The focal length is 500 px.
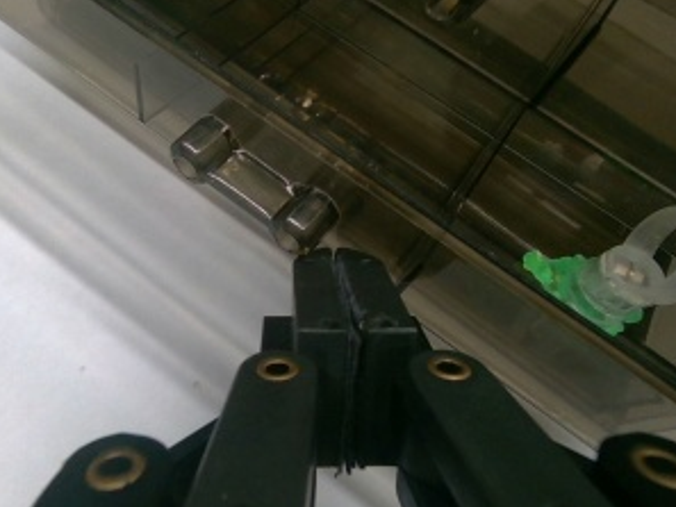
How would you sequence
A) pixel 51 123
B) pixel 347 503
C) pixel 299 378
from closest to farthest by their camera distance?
pixel 299 378, pixel 347 503, pixel 51 123

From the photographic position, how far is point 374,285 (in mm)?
85

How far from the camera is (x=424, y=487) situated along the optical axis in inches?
2.66

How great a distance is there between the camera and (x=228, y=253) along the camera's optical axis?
14.6cm

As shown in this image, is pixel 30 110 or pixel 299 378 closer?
pixel 299 378

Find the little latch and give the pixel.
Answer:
(253, 185)

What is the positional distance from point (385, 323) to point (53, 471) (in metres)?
0.090

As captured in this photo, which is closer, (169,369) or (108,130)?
(169,369)

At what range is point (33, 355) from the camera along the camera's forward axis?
118 millimetres

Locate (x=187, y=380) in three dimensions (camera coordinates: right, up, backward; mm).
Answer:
(-39, -33, -126)

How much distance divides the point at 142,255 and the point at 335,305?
0.264 ft

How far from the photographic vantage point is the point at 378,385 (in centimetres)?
7.4

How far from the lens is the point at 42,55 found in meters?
0.161

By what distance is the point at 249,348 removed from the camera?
0.133 metres

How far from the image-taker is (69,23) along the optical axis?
16.4cm

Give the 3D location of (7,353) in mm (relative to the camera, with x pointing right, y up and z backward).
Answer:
(-83, -25, -116)

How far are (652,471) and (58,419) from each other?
0.117m
